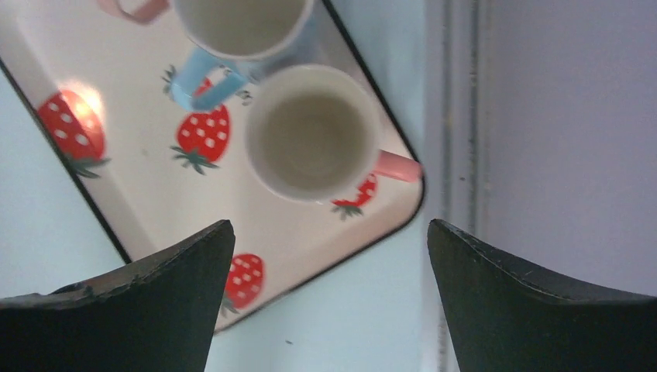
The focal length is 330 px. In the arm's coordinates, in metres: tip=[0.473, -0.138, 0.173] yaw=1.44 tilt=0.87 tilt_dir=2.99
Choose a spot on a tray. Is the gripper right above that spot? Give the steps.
Tray: pixel (148, 194)
Spot straight below the gripper: (325, 203)
Gap right in the picture ≈ -0.160 m
Gap up in the picture ≈ 0.007 m
Picture right, in the arm's axes = (cos(yaw), sin(yaw)) = (cos(1.44), sin(1.44)) = (0.130, 0.991)
Picture up, in the arm's axes = (-sin(yaw), cos(yaw)) = (-0.991, 0.130)
Move = gap right * picture right + gap up * picture up = -0.160 * (0.130, 0.991) + 0.007 * (-0.991, 0.130) = (-0.028, -0.158) m
Target = tip + move = (0.473, -0.138) + (-0.028, -0.158) = (0.445, -0.296) m
Distance to move = sqrt((-0.028)^2 + (-0.158)^2) = 0.160 m
Lined up (within 0.02 m)? 0.160 >= 0.02, so no
